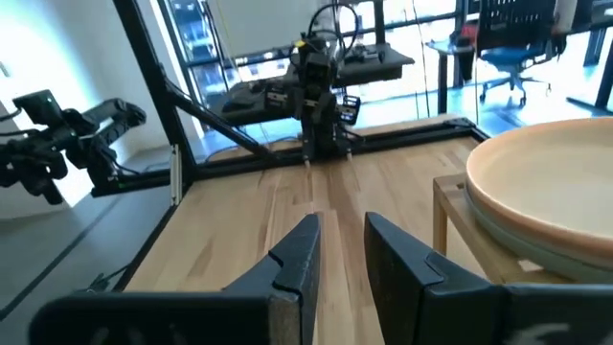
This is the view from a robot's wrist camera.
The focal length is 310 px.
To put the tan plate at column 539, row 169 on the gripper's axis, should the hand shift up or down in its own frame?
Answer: down
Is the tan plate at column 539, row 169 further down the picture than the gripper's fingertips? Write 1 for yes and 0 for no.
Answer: 0
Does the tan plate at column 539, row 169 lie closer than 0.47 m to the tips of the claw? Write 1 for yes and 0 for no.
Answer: 1
